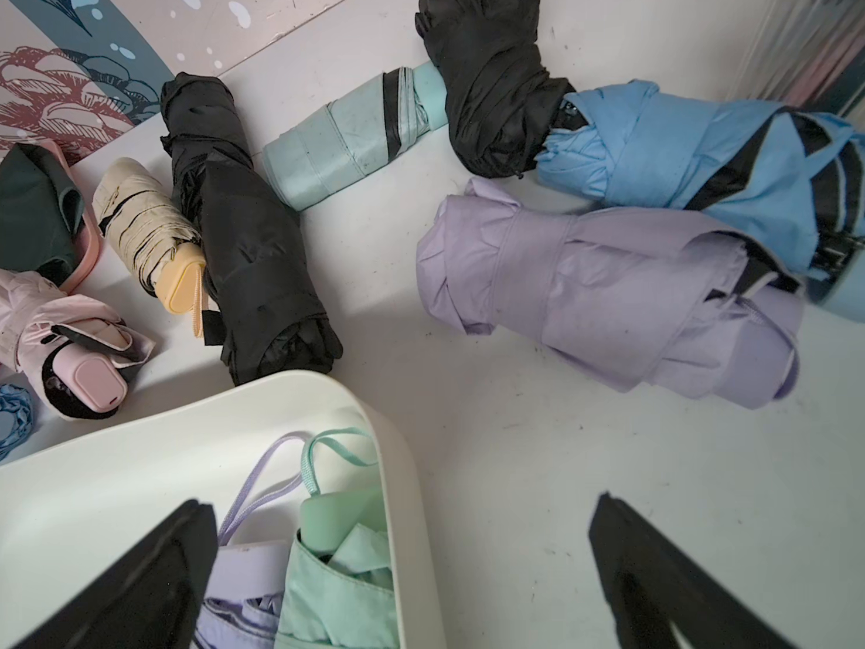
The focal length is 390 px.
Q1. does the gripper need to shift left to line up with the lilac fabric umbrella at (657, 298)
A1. no

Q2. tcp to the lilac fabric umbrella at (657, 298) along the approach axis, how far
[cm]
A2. About 9.0cm.

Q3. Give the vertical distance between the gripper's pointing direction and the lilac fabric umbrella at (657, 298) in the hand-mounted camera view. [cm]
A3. Move 1.0cm up.

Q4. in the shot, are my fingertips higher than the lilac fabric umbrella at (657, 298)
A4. No.

